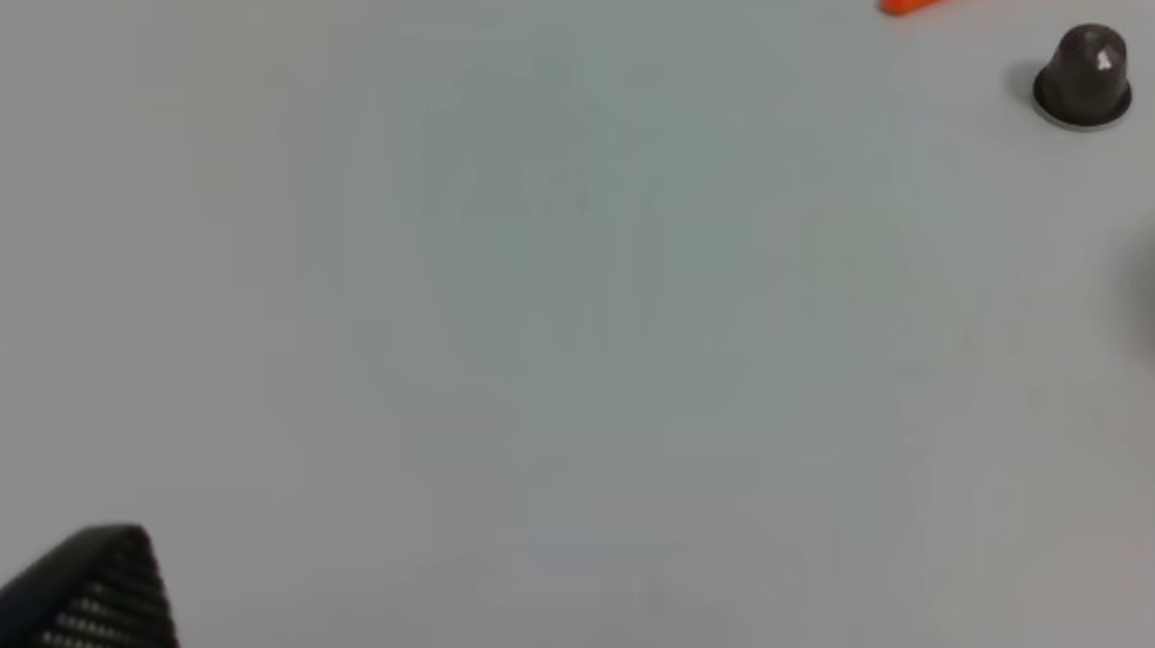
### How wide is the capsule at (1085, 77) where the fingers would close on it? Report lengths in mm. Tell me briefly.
The breadth of the capsule at (1085, 77) is about 33 millimeters.

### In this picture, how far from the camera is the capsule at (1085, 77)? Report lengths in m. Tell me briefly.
The distance between the lens and the capsule at (1085, 77) is 0.468 meters.

